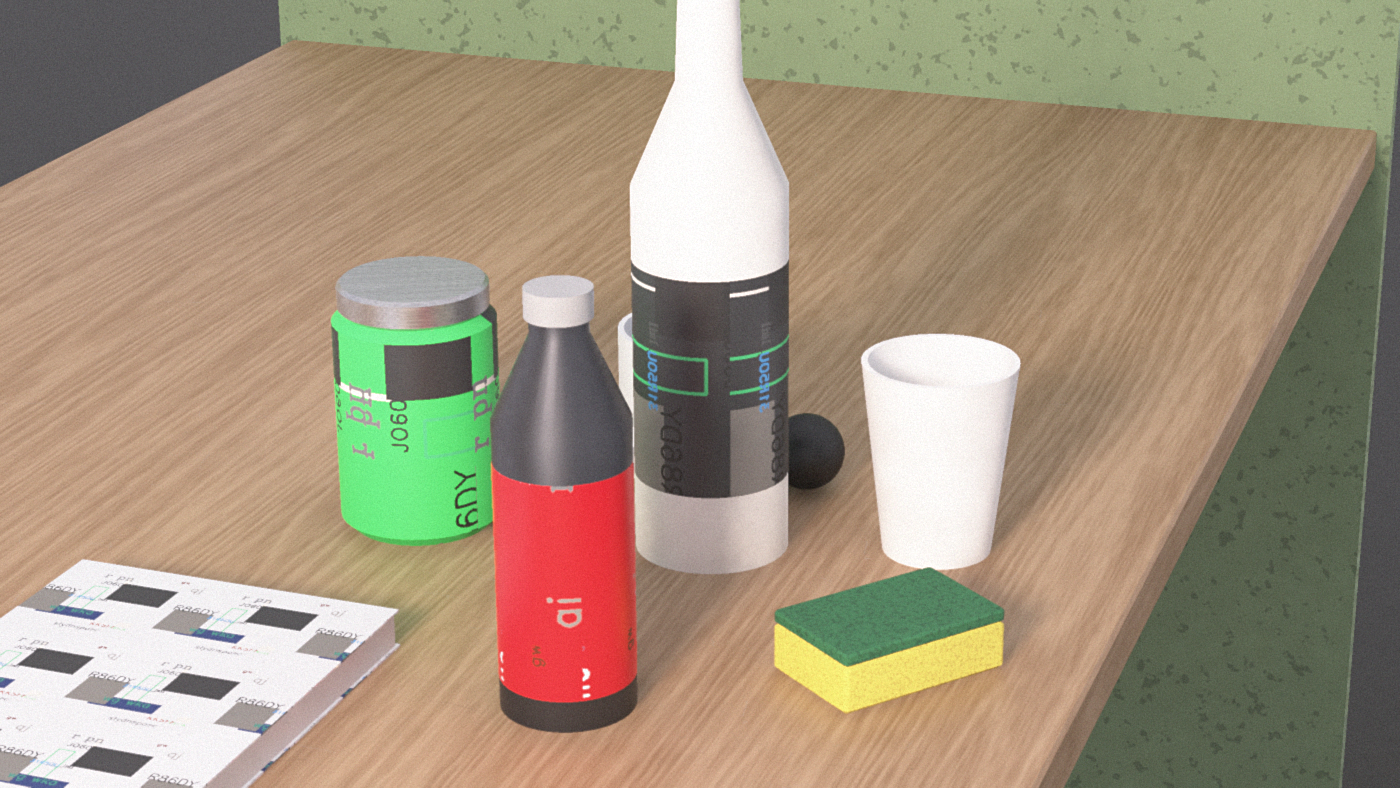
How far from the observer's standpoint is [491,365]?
1.446 m

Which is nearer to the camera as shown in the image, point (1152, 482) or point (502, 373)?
point (1152, 482)

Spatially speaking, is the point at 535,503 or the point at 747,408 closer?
the point at 535,503

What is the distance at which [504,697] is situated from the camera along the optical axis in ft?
4.204

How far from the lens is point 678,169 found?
1.360 metres

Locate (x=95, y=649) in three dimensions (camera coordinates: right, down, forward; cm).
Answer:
(-27.0, 11.4, 130.7)

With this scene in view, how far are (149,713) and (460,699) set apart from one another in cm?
13.8

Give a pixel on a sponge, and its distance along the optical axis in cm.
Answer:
(888, 639), 128.5 cm

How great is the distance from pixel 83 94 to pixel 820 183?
3206mm

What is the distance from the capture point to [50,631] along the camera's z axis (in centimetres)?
132.5

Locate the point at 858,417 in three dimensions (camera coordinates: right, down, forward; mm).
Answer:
(88, 13, 1617)

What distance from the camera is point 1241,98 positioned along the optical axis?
2178 millimetres

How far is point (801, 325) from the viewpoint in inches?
69.29

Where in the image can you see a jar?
(415, 398)

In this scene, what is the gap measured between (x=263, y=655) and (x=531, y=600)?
0.135 meters

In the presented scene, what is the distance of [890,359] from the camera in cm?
144.3

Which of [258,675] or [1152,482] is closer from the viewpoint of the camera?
[258,675]

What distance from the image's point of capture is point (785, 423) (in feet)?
4.668

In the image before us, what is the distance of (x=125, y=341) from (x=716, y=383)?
50.0 centimetres
